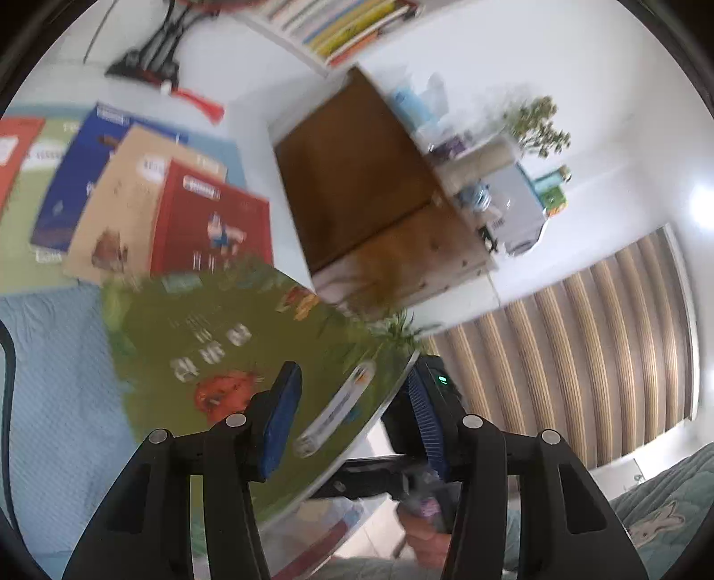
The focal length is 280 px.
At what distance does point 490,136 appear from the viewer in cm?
71.2

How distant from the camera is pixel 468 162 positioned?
1.678 ft

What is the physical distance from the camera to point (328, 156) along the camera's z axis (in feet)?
1.58

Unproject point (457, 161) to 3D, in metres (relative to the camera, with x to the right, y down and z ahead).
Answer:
(0.235, -0.309, 0.532)

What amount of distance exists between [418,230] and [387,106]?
234 mm

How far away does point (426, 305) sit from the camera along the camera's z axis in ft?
5.43

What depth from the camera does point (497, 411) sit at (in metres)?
1.43

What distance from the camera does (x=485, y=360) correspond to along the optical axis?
4.897 ft

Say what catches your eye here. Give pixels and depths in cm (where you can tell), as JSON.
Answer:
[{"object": "olive-green book", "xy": [214, 338]}, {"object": "brown wooden cabinet", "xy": [357, 178], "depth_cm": 44.4}, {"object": "blue book", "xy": [72, 178]}, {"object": "tan book", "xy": [120, 200]}, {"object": "red book", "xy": [209, 222], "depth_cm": 27.3}, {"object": "blue cloth", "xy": [53, 379]}]

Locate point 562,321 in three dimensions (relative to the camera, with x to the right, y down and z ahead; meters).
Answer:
(1.207, 0.130, 1.245)

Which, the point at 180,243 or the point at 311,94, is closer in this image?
the point at 180,243

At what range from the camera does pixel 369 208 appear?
0.43 m

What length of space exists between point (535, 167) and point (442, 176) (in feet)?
1.95

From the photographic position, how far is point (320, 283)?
1.824ft

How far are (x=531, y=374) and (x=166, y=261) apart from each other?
1724 mm

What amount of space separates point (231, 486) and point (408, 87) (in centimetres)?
72.9

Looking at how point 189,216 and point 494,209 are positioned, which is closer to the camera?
point 189,216

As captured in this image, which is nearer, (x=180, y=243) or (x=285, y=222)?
(x=180, y=243)
